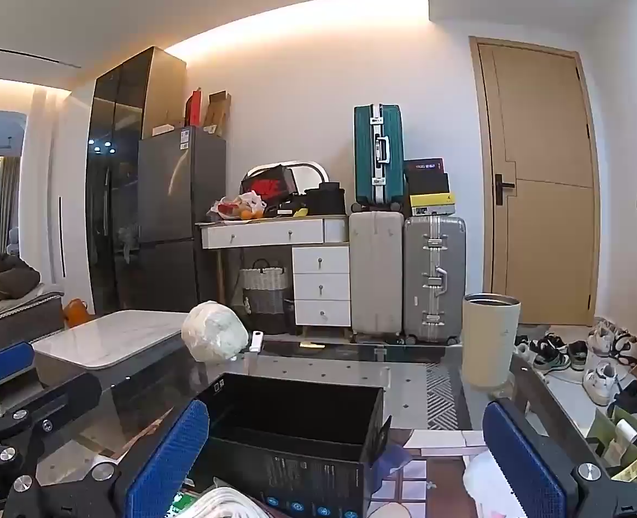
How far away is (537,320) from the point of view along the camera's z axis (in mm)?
2014

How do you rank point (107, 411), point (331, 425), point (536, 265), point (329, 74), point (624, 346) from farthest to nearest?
point (329, 74) > point (536, 265) > point (624, 346) > point (107, 411) > point (331, 425)

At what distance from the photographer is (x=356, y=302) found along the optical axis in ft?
6.25

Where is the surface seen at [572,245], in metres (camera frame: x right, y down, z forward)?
(1.784, -0.167, 1.889)

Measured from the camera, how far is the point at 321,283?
1960 mm

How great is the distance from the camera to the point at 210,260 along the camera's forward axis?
7.397 feet

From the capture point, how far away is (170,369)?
0.55m

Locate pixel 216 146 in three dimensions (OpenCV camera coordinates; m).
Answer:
(-0.778, -0.874, 2.392)

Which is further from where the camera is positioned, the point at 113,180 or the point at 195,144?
the point at 113,180

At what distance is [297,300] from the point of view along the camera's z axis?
6.602ft

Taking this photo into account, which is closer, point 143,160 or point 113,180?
point 143,160

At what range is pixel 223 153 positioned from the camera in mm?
2502

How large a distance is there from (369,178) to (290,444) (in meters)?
1.70

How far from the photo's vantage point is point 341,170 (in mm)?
2316

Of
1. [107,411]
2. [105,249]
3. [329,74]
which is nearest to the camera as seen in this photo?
[107,411]

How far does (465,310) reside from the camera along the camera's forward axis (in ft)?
1.39

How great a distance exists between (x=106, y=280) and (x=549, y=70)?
3.96 metres

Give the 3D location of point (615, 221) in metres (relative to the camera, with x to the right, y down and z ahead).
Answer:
(2.026, -0.361, 1.638)

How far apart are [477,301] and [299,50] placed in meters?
2.59

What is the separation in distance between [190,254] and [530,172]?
2.37 metres

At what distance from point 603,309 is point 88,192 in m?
4.34

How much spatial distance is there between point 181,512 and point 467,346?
405 millimetres

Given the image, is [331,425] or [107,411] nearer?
[331,425]
